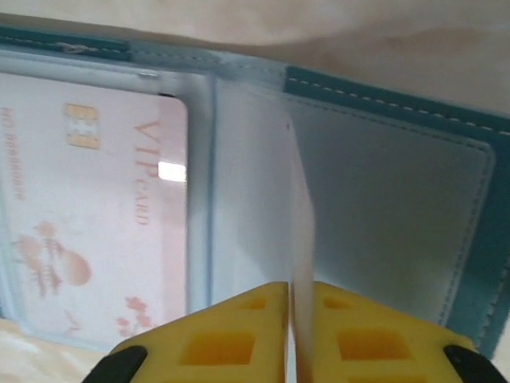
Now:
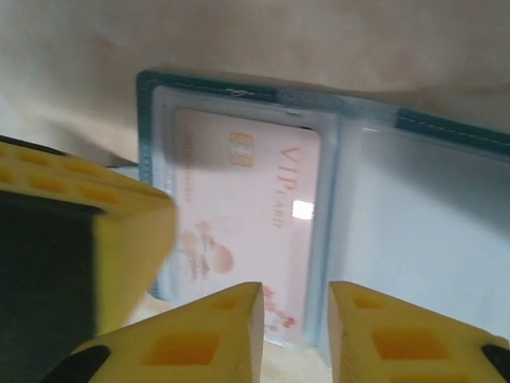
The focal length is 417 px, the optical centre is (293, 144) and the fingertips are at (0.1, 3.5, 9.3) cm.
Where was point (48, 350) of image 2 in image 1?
out of view
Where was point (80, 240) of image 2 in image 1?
out of view
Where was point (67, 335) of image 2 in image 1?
out of view
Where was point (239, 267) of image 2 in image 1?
[98, 276]
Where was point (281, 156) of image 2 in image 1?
[137, 133]
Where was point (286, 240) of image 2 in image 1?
[155, 240]
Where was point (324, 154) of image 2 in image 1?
[196, 130]
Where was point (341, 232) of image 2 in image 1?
[226, 227]
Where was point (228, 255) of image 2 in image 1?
[83, 263]
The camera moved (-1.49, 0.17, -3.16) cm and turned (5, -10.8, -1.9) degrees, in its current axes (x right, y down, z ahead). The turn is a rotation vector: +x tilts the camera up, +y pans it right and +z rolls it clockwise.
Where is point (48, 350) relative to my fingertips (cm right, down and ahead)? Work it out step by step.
Match in image 1: out of view, so can't triangulate
Depth ≈ 8.9 cm
Right of the camera = (x - centre x) * depth / focal length = (48 - 293) * 8.9 / 417 = -5.2 cm
Down from the camera = (y - centre y) * depth / focal length = (350 - 144) * 8.9 / 417 = 4.4 cm
From the fingertips = (right, down, depth) - fingertips = (-5.2, 4.4, 8.9) - (0.1, 3.5, 9.3) = (-5.3, 0.9, -0.4) cm
If I closed now, would that point be between the fingertips? no
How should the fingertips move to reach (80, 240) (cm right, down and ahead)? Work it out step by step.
Match in image 1: out of view, so can't triangulate
Depth ≈ 8.8 cm
Right of the camera = (x - centre x) * depth / focal length = (80 - 293) * 8.8 / 417 = -4.5 cm
Down from the camera = (y - centre y) * depth / focal length = (240 - 144) * 8.8 / 417 = 2.0 cm
From the fingertips = (right, down, depth) - fingertips = (-4.5, 2.0, 8.8) - (0.1, 3.5, 9.3) = (-4.6, -1.5, -0.5) cm
If I closed now, would that point be between the fingertips? maybe
